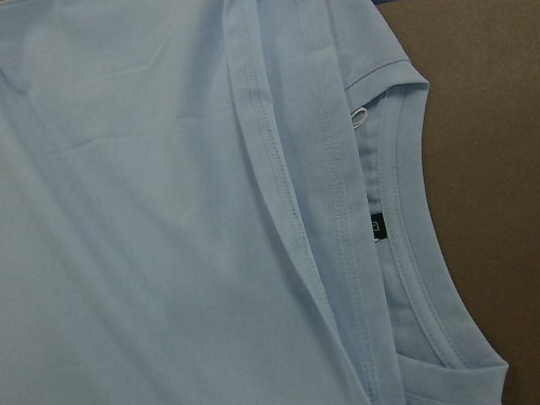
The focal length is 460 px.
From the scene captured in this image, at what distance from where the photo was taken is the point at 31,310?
0.327 meters

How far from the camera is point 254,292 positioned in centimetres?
28.0

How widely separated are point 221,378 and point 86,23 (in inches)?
12.28

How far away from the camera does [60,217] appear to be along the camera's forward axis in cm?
33.9

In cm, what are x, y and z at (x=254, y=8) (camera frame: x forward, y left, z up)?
(33.6, 1.2, 14.3)

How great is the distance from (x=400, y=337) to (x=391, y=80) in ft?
0.505

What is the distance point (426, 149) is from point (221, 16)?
0.184m

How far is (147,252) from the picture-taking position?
31.0 cm

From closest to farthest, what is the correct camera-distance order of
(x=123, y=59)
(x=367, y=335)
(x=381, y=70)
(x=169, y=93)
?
(x=367, y=335) < (x=381, y=70) < (x=169, y=93) < (x=123, y=59)

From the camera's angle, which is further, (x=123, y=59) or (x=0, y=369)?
(x=123, y=59)

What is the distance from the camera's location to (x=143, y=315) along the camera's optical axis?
298mm

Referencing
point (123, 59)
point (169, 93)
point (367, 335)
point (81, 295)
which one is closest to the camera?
point (367, 335)

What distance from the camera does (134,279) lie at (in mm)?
308

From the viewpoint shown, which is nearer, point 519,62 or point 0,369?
point 519,62

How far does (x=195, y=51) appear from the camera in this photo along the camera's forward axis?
13.49 inches

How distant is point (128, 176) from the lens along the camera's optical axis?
0.332 m

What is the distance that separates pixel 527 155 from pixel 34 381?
1.116 feet

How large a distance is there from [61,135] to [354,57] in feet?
0.767

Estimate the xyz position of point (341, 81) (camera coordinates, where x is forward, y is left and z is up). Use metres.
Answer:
(0.300, -0.047, 0.079)

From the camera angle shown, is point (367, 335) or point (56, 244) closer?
point (367, 335)

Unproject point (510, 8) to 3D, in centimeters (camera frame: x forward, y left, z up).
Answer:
(27.9, -14.6, 11.8)

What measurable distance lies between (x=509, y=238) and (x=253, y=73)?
18.6 centimetres

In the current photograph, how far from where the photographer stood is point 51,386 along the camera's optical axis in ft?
1.003
